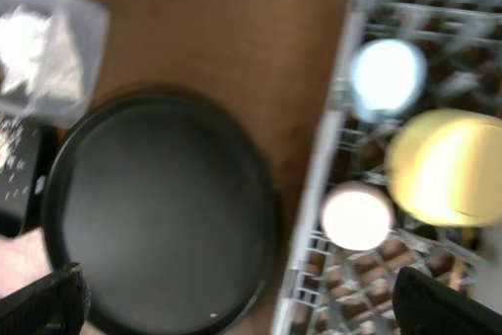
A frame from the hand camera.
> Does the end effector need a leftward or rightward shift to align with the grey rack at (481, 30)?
right
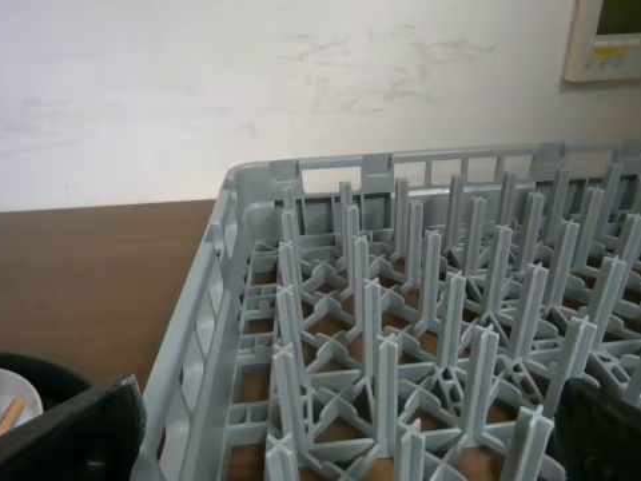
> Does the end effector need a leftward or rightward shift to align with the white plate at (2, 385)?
left
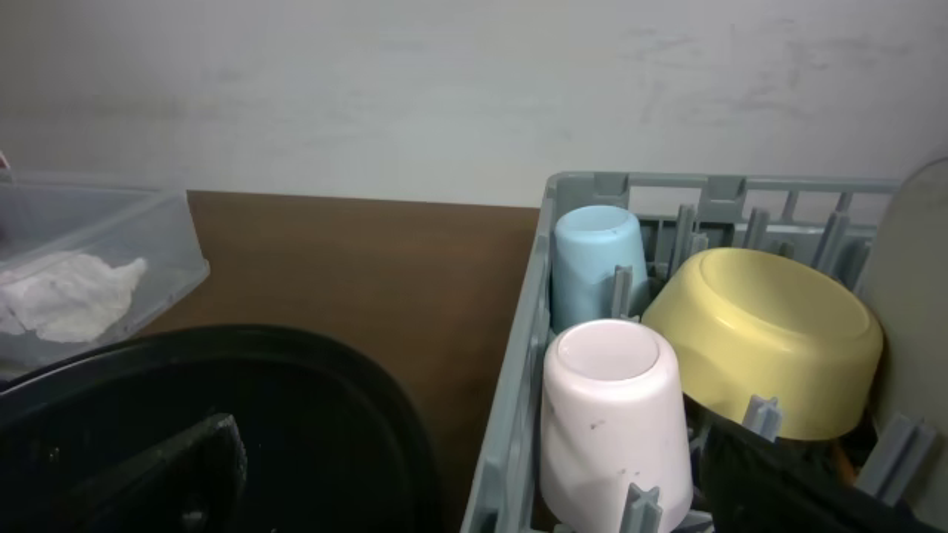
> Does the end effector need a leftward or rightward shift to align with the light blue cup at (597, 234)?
right
